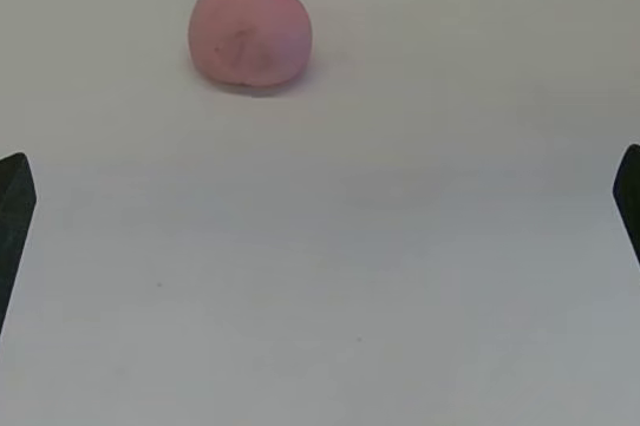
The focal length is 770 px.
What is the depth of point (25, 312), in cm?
29.6
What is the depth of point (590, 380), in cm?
27.1
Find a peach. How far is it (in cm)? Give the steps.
Position in the image: (249, 27)
Opposite edges: (188, 30), (312, 30)
Size in the image = 312 - 188 = 124 px
Real size: about 6.3 cm
Distance = focal length * real size / size in the image = 770 * 6.3 / 124 = 39.1 cm
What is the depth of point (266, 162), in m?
0.353
